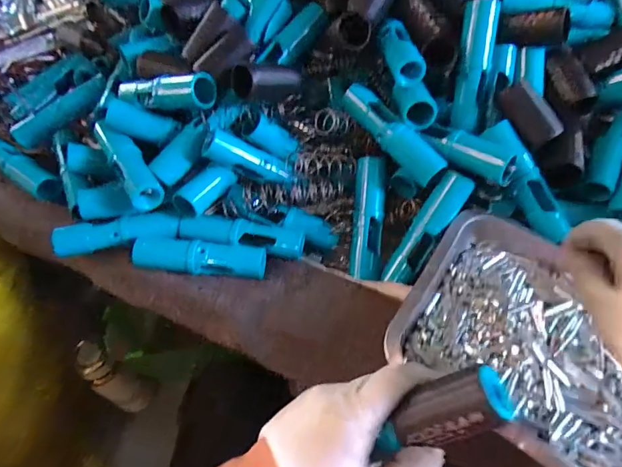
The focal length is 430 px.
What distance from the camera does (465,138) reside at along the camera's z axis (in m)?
0.400

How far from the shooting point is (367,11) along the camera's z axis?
0.404 metres

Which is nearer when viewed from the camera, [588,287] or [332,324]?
[588,287]

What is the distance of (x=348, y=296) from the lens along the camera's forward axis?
0.397 meters

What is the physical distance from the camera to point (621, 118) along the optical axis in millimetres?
408

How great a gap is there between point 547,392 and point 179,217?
13.62 inches

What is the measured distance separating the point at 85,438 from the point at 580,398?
83.1 centimetres

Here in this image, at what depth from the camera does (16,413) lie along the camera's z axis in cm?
67.6

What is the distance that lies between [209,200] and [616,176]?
0.381 meters

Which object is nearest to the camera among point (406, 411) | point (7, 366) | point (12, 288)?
point (406, 411)

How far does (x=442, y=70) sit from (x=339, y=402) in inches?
12.79

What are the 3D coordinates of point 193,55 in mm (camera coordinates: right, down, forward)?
(-114, -173, 423)

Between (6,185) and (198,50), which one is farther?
(6,185)

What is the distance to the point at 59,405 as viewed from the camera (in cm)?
74.3

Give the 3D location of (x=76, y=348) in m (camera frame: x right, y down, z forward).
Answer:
(-0.396, 0.194, 0.732)

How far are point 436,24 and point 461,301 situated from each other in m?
0.262

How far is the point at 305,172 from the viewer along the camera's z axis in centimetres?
42.8

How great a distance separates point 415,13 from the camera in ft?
1.346

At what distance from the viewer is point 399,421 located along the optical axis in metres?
0.247

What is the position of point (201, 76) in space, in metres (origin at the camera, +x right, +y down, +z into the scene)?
(-0.099, -0.143, 0.395)

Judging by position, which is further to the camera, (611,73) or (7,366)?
(7,366)

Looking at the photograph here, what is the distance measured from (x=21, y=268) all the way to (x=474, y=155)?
570 millimetres

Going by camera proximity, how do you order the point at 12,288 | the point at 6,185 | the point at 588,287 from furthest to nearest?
the point at 12,288
the point at 6,185
the point at 588,287
